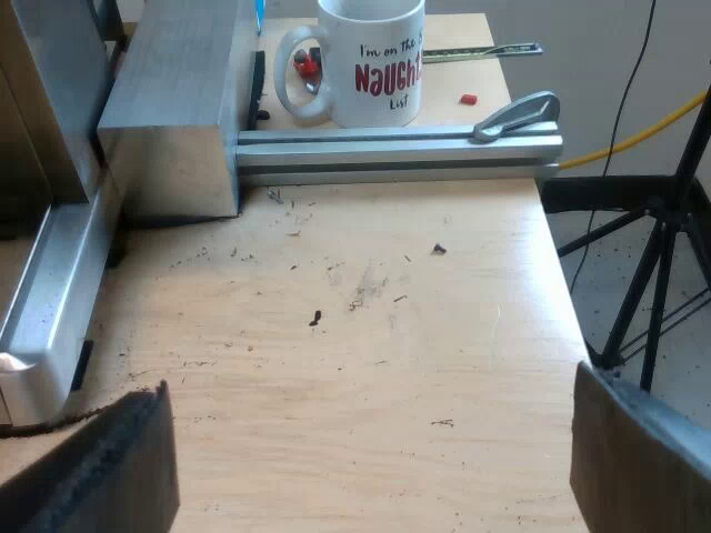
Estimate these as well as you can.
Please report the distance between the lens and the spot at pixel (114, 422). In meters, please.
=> ~0.087m
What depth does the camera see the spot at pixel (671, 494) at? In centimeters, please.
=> ~8.1cm
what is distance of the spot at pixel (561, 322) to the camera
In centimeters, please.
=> ~41.8cm
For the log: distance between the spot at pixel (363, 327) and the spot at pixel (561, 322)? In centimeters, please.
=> ~12.1cm
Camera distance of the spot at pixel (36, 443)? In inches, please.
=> ~14.5in
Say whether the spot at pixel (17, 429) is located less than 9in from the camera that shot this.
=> no
